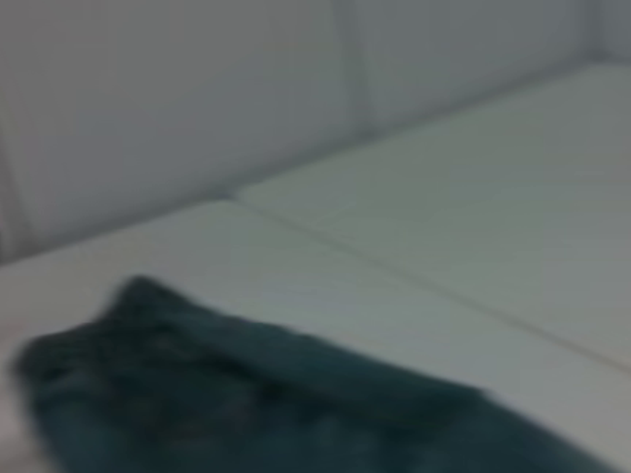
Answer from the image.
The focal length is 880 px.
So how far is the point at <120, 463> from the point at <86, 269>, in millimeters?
317 millimeters

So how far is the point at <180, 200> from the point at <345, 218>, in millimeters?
170 millimeters

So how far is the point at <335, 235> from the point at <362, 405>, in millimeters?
284 millimeters

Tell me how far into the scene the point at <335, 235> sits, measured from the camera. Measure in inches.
29.8 inches

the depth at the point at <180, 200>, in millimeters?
856 millimeters

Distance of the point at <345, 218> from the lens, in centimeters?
79.2 centimeters

